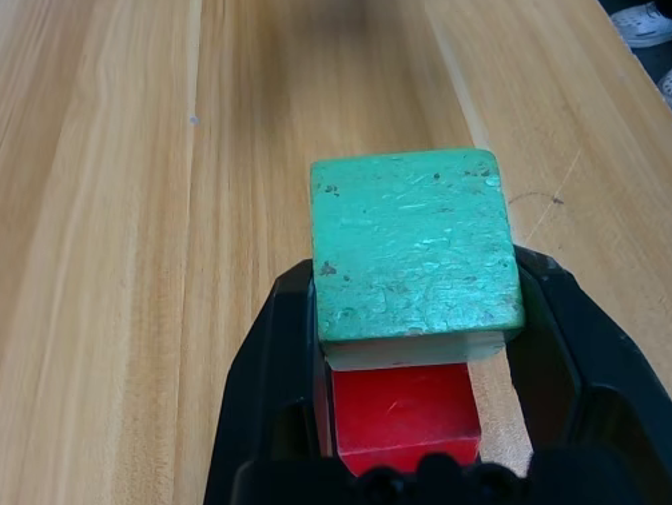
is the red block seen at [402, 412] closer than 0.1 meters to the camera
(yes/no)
no

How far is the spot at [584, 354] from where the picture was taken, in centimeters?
approximately 8.5 centimeters

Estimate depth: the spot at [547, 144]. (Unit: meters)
approximately 0.242 meters

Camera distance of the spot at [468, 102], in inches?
approximately 10.4 inches

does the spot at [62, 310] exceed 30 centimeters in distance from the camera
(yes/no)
no

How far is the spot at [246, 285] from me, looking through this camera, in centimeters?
approximately 22.7 centimeters

